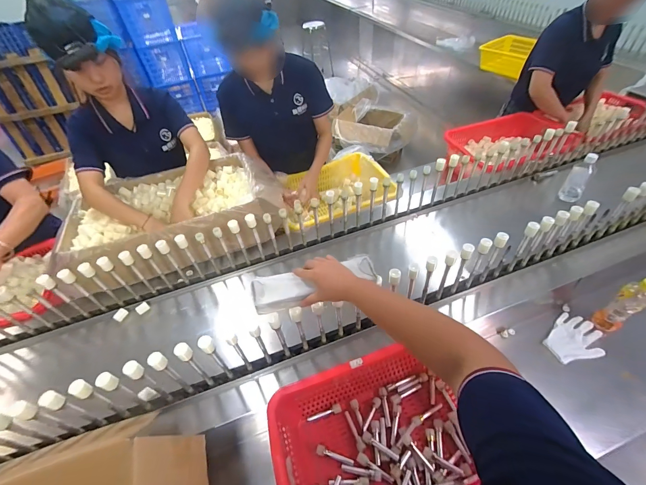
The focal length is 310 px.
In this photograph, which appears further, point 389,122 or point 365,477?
point 389,122

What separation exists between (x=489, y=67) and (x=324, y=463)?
2470 millimetres

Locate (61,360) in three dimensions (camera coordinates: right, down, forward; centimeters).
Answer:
(-77.2, 34.6, 91.3)

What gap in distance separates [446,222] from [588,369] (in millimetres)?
596

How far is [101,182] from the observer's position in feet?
3.32

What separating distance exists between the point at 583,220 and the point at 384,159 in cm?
163.8

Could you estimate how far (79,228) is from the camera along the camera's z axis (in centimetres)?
99.4

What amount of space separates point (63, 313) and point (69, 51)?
2.440 feet

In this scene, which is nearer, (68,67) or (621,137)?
(68,67)

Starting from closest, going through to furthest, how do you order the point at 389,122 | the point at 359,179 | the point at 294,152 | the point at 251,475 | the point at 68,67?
the point at 251,475 → the point at 68,67 → the point at 294,152 → the point at 359,179 → the point at 389,122

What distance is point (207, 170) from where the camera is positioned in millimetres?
1159

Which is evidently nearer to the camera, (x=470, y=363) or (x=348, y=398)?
(x=470, y=363)

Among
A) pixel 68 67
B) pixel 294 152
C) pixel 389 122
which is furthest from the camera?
pixel 389 122

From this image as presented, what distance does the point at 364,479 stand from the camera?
28.21 inches

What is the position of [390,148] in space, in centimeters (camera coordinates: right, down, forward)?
(49.9, -69.3, 229.2)

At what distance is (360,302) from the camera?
559mm

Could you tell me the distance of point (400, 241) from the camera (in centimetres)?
105.0

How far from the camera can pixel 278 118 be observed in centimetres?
117.8

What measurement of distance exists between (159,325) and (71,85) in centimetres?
75.5

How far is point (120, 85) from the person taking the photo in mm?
977

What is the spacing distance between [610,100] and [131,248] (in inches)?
80.59

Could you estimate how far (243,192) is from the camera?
3.515ft

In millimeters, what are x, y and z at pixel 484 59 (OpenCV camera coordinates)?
(1093, -1244, 2103)
